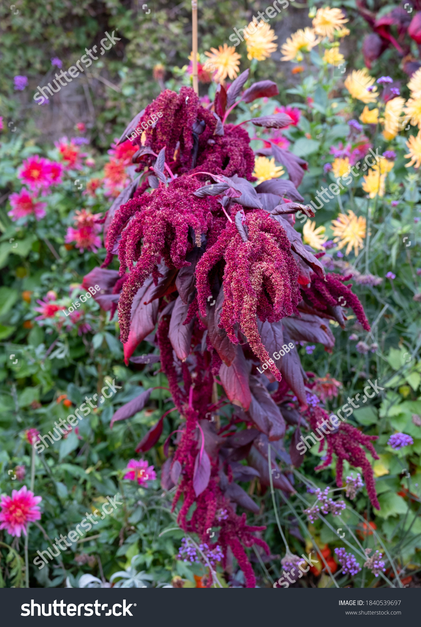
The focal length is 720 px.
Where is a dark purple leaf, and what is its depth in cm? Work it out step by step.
Pixel: (141, 318)
Endpoints: (127, 365), (151, 278)
Apparent size = sqrt((151 - 127)**2 + (365 - 278)**2) = 90 px
True size ~ 18.7 cm
Depth = focal length * true size / apparent size = 720 * 18.7 / 90 = 149.6 cm
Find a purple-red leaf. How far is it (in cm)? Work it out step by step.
Pixel: (236, 381)
Endpoints: (236, 346), (240, 406)
Apparent size = sqrt((240 - 236)**2 + (406 - 346)**2) = 60 px
True size ~ 12.3 cm
Depth = focal length * true size / apparent size = 720 * 12.3 / 60 = 147.6 cm
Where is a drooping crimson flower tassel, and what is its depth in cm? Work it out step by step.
Pixel: (252, 279)
Endpoints: (252, 212), (277, 379)
Apparent size = sqrt((277 - 252)**2 + (379 - 212)**2) = 169 px
True size ~ 29.7 cm
Depth = focal length * true size / apparent size = 720 * 29.7 / 169 = 126.5 cm
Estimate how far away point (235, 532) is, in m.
1.623
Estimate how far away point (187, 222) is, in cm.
131.3
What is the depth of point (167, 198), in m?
1.351
